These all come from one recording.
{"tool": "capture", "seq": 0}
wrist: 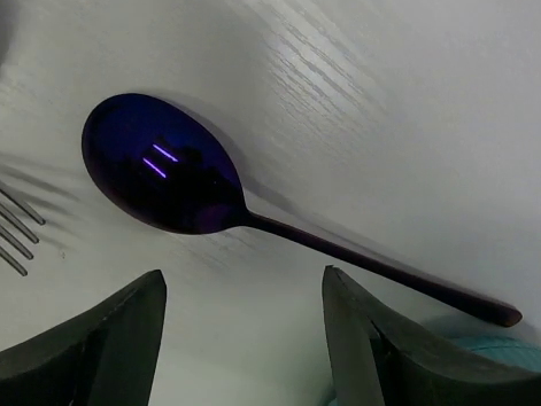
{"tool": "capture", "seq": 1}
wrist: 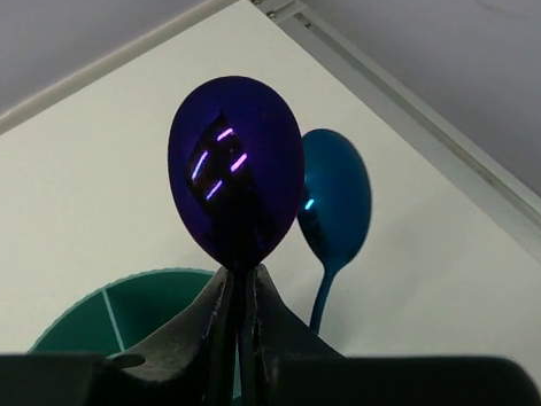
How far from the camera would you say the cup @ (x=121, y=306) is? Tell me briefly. Maybe 20.7 centimeters.
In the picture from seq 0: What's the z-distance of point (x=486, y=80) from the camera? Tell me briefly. 15.8 centimeters or so.
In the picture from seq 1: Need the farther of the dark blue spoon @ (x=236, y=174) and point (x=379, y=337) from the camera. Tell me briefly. point (x=379, y=337)
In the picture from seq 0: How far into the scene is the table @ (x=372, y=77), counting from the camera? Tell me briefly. Depth: 15.0 centimeters.
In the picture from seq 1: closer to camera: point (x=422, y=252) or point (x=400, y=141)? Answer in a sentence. That's point (x=422, y=252).
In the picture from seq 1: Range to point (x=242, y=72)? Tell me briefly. Looks like 41.0 centimeters.
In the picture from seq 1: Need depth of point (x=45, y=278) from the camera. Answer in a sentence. Point (x=45, y=278) sits about 32.9 centimeters away.
